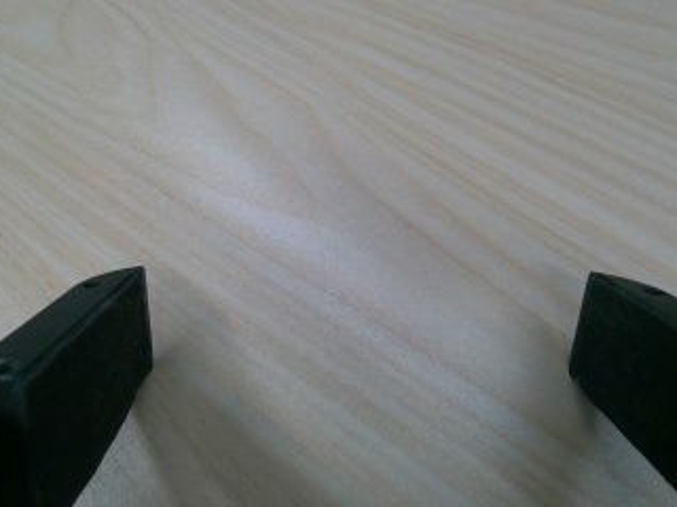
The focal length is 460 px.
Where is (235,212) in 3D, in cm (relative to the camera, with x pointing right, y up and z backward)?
(-2.6, 1.1, -11.7)

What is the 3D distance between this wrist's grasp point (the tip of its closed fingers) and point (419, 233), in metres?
0.021

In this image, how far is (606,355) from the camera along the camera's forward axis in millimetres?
81

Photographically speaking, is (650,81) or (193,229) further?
(650,81)

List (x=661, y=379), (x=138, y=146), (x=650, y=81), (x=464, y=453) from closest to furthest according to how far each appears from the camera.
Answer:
(x=661, y=379) < (x=464, y=453) < (x=138, y=146) < (x=650, y=81)

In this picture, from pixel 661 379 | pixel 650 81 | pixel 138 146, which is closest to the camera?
pixel 661 379

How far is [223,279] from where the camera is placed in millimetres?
108

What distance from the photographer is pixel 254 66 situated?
140 mm

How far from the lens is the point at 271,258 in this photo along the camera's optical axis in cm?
11.1

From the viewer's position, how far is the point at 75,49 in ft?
0.460

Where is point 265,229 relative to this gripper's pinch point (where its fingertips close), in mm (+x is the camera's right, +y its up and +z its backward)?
(-21, 13, -2)

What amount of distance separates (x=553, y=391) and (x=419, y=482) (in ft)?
0.115

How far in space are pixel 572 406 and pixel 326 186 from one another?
0.076 metres

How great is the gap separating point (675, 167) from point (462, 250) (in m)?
0.068

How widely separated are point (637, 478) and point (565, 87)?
10.8cm

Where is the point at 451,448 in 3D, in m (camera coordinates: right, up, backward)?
(0.023, -0.040, -0.094)

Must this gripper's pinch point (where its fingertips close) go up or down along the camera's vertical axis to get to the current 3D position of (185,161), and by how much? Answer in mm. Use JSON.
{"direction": "up", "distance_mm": 31}

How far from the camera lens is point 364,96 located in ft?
0.449

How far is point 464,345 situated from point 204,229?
6.8 centimetres

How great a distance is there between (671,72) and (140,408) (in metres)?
0.178

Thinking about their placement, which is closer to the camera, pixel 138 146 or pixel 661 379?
pixel 661 379

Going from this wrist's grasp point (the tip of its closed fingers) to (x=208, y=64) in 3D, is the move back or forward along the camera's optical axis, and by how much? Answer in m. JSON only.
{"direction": "forward", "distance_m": 0.027}

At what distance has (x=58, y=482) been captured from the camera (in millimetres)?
56

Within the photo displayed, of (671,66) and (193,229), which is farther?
(671,66)

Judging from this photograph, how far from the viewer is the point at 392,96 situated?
138mm

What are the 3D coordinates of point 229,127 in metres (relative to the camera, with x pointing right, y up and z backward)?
(-0.031, 0.036, -0.129)

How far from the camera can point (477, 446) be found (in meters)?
0.094
